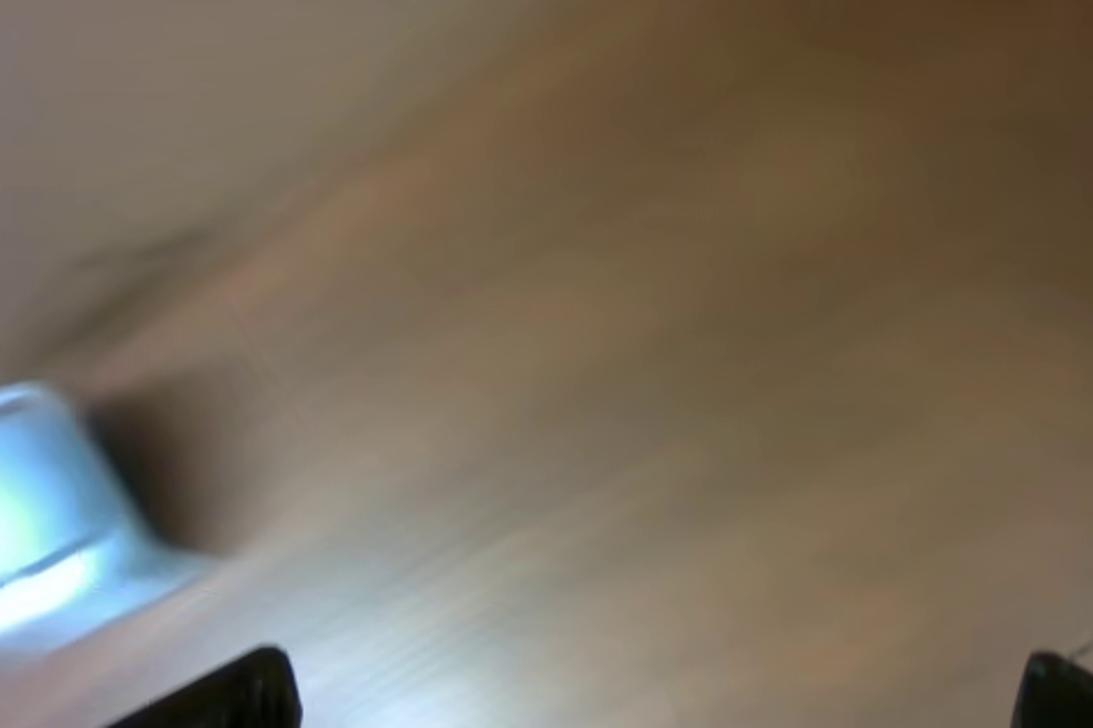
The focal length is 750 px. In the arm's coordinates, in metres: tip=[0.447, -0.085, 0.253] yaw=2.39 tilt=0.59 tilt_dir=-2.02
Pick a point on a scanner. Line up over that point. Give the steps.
Scanner: at (21, 540)
Where the gripper would land: (767, 556)
Gap right in the image: about -0.355 m
Gap up in the image: about 0.005 m
Image right, in the arm's axes = (cos(yaw), sin(yaw)) = (cos(2.39), sin(2.39)) = (-0.731, 0.683)
Image up, in the arm's axes = (-sin(yaw), cos(yaw)) = (-0.683, -0.731)
Move = gap right * image right + gap up * image up = -0.355 * (-0.731, 0.683) + 0.005 * (-0.683, -0.731) = (0.256, -0.246) m
Target = tip + move = (0.447, -0.085) + (0.256, -0.246) = (0.703, -0.331) m
Distance to move = sqrt(0.256^2 + (-0.246)^2) = 0.355 m
Lined up before moving (within 0.02 m)? 0.355 >= 0.02, so no
